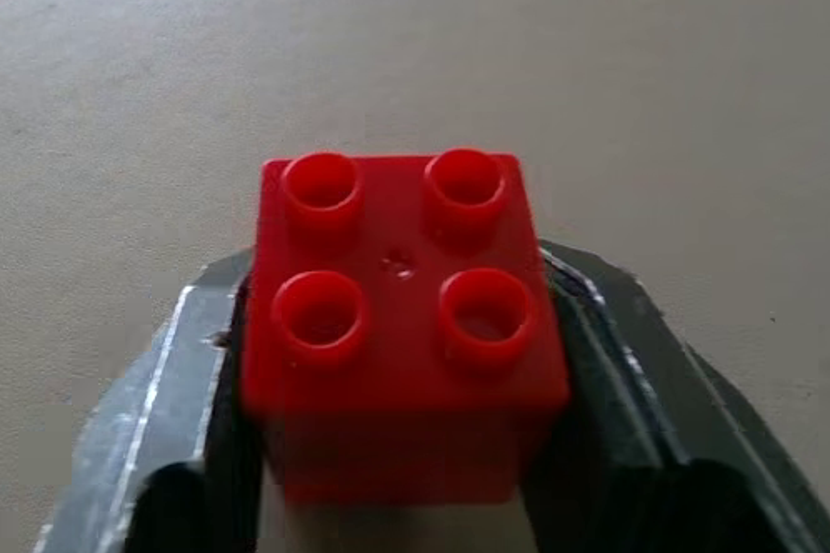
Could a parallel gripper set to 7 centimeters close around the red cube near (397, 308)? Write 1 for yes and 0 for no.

1

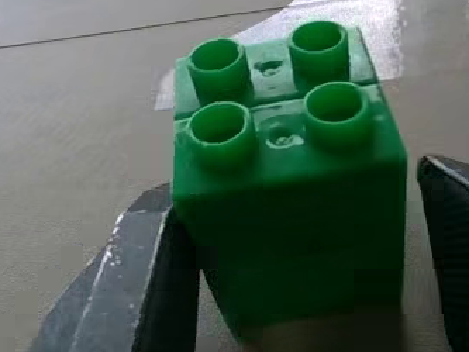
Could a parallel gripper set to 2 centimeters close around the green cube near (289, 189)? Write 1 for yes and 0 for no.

0

